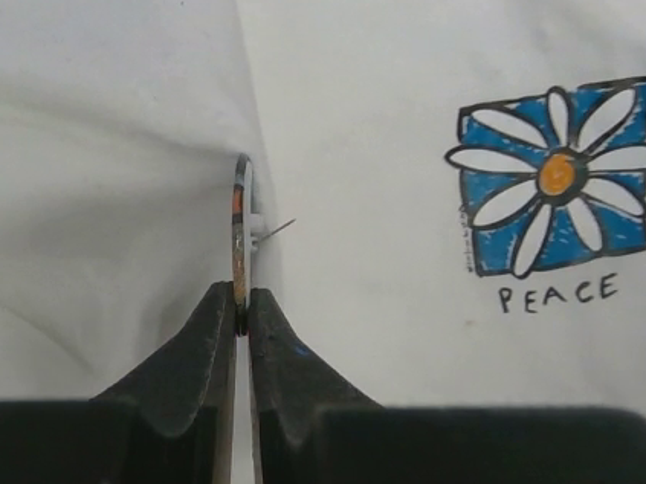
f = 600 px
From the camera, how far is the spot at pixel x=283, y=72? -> 9.0 in
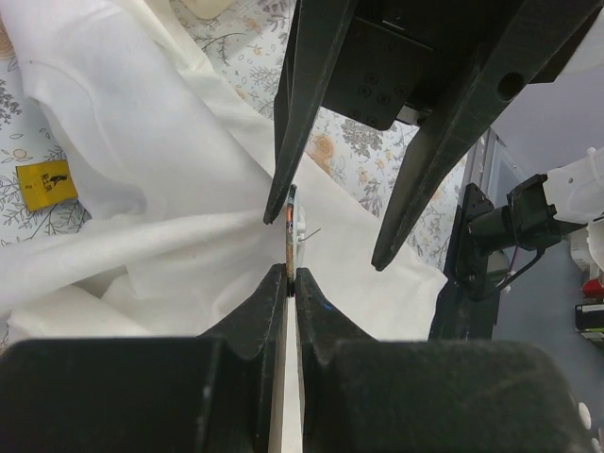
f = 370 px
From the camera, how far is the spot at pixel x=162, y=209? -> 9.1 in
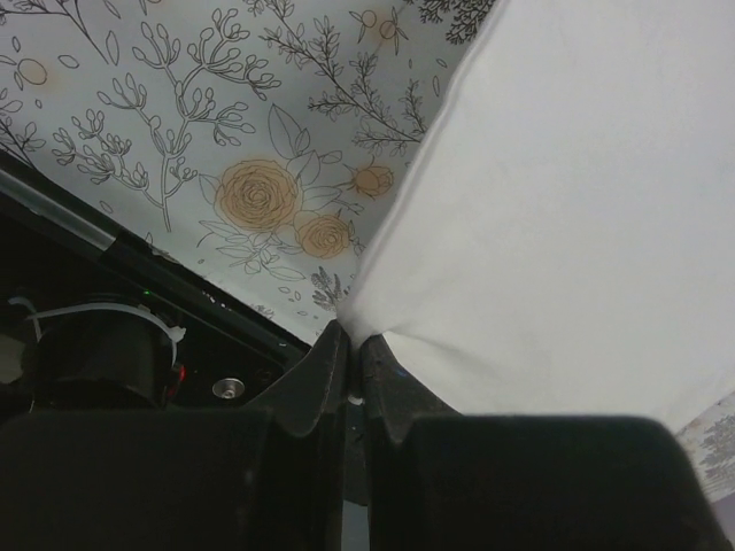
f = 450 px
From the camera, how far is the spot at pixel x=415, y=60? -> 7.6 in
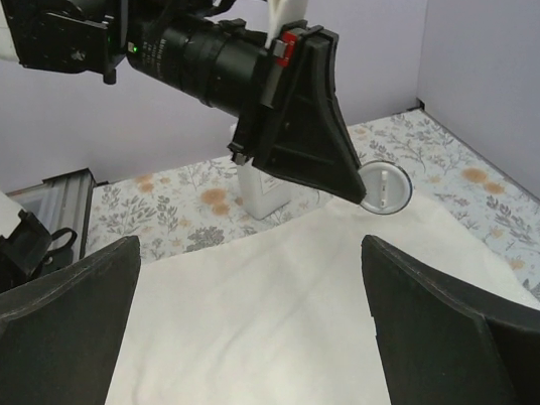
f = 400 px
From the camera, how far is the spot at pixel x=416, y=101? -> 36.3 in
